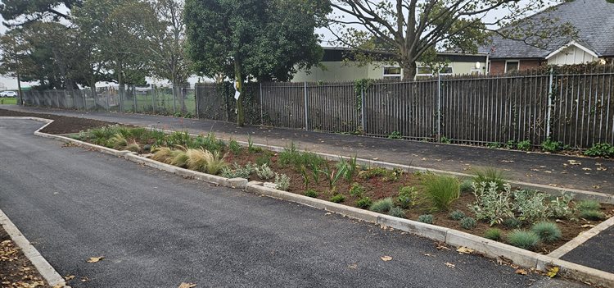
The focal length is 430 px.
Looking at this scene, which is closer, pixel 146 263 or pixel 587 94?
pixel 146 263

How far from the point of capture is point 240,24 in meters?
17.8

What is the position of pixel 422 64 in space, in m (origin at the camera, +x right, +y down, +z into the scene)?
(5.65, -3.87, 21.08)

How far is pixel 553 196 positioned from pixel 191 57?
16.9 metres

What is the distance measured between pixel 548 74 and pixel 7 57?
162 feet

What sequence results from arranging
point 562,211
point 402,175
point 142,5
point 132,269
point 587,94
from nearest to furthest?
point 132,269 < point 562,211 < point 402,175 < point 587,94 < point 142,5

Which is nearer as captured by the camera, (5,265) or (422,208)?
(5,265)

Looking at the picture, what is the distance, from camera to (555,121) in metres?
10.4

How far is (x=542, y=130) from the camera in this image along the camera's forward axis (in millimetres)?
10656

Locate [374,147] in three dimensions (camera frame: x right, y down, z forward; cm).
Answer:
(192, 9, 1231)

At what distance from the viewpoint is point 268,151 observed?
1096cm

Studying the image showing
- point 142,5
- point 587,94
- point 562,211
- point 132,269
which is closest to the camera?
point 132,269

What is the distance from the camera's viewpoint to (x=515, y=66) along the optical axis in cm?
2633

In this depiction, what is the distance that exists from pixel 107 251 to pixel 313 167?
3895 mm

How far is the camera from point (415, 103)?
44.2 ft

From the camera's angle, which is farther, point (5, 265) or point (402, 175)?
point (402, 175)

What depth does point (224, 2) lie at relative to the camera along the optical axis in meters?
17.9

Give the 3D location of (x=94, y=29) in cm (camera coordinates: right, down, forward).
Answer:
(-1768, -954, 3597)

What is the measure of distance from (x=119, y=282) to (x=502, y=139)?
33.6ft

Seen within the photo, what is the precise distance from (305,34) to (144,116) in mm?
14485

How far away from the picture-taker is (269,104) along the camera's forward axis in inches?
761

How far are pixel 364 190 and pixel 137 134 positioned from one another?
10018 millimetres

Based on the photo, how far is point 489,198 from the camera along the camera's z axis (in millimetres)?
5734
